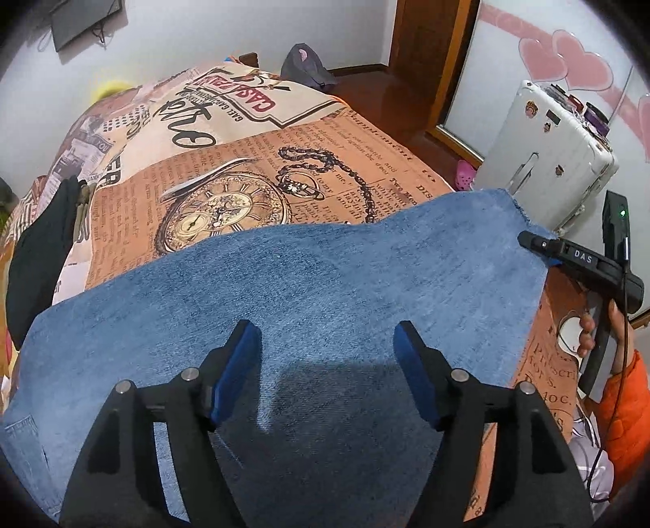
* **printed bedspread visible:** yes
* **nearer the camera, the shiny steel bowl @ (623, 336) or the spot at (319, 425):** not in the image
